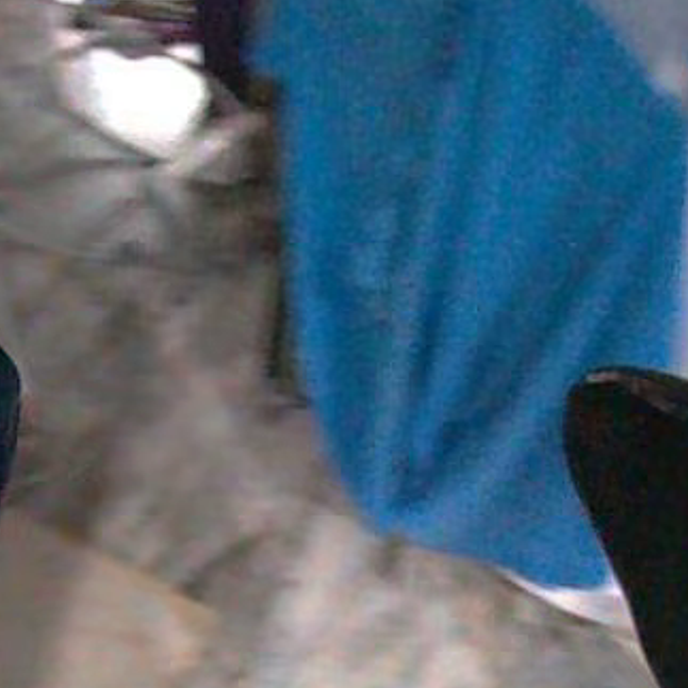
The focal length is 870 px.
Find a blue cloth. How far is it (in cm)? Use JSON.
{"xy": [486, 158], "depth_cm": 60.4}
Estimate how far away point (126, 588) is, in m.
0.99
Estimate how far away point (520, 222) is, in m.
0.62
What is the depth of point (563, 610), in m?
1.01
